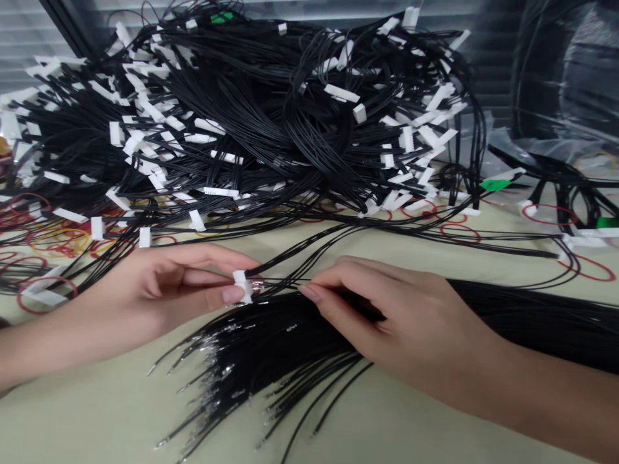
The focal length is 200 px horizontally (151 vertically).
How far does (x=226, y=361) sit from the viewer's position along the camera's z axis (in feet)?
0.37

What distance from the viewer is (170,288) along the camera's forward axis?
0.434 ft

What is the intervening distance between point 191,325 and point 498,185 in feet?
1.10

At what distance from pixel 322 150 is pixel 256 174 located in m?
0.07

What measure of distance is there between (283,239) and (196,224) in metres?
0.09

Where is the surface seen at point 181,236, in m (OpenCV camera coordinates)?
(-0.132, 0.007, 0.191)

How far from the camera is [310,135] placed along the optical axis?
0.598 ft

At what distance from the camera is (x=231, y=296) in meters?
0.12

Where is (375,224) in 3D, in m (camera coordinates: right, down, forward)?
(0.064, -0.010, 0.219)

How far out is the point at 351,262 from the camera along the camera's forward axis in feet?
0.41

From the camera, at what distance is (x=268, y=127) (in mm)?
198

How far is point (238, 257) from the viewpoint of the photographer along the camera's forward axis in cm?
13.0

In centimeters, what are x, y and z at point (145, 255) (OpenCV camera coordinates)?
(-9.3, 1.8, 10.1)

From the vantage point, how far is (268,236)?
0.674 ft

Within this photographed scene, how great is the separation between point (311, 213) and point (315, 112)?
5.74 inches

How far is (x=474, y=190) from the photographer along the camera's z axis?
263 mm

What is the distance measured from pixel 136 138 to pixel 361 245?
0.808 feet
